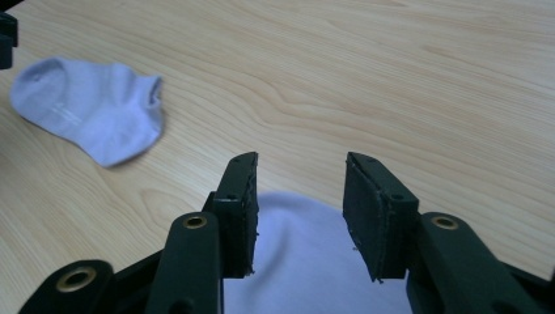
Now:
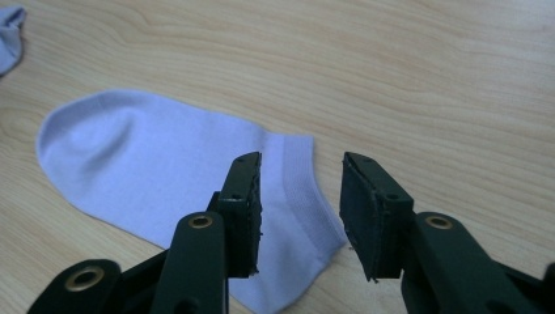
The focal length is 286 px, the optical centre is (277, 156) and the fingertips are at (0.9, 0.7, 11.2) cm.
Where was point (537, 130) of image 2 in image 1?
out of view
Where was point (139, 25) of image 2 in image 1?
[275, 102]
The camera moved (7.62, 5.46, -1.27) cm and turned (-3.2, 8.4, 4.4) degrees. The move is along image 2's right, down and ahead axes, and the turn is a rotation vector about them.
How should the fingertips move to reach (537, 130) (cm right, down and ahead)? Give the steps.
In image 1: out of view, so can't triangulate
Estimated depth ≈ 16.1 cm
Right of the camera ≈ 14.8 cm
Down from the camera ≈ -1.5 cm
From the fingertips = (right, down, depth) - fingertips = (14.8, -1.5, 16.1) - (0.9, 0.7, 11.2) = (13.9, -2.2, 4.9) cm
Between the fingers? no
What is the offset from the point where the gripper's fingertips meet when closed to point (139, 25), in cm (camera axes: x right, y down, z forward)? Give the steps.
In image 1: (275, 102)
Lens distortion: small
Corrected for the turn = (275, 102) rotated by (3.2, -8.4, -4.4) degrees = (228, 86)
Shift in x = 228 - 139 = 89 px
Pixels from centre = 228 - 277 = -49 px
Depth = (focal length * move right - pixels from centre * move ahead) / shift = (286 * 7.62 - (-49) * (-1.27)) / 89 = (2179.32 - 62.23) / 89 = 2117.09 / 89 = 23.8 cm
Right of the camera ≈ -11.6 cm
Down from the camera ≈ -11.1 cm
From the fingertips = (right, down, depth) - fingertips = (-11.6, -11.1, 23.8) - (0.9, 0.7, 11.2) = (-12.5, -11.8, 12.6) cm
Between the fingers? no
